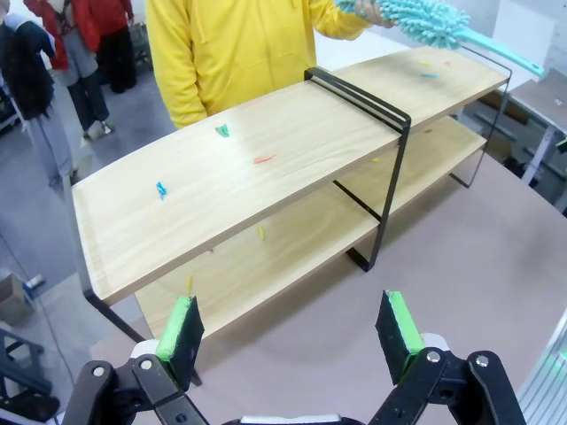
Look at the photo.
From the viewpoint of this shot, is the point at [453, 291] under 56 inches away?
[a] No
[b] Yes
=> [b]
distance from camera to the shelves @ [292, 150]?
[a] 14.8 inches
[b] 22.6 inches
=> [a]
i need the depth for the point at [59, 172]
[a] 88.5 inches
[b] 129.1 inches
=> [a]
How big is the depth gap between the point at [42, 374] and the point at [363, 293]?
[a] 25.3 inches
[b] 45.1 inches
[c] 14.1 inches
=> [a]
